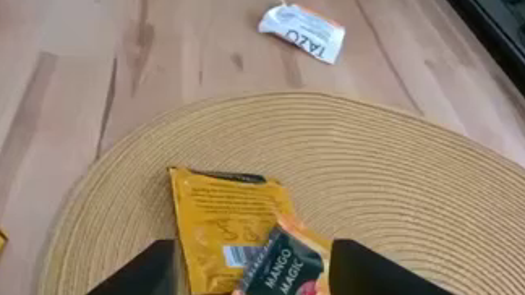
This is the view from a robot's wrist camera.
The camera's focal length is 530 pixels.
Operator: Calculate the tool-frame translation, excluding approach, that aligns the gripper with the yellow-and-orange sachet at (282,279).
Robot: 1.8cm to the right, 6.2cm down
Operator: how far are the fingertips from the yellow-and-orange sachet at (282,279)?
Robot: 11.5cm
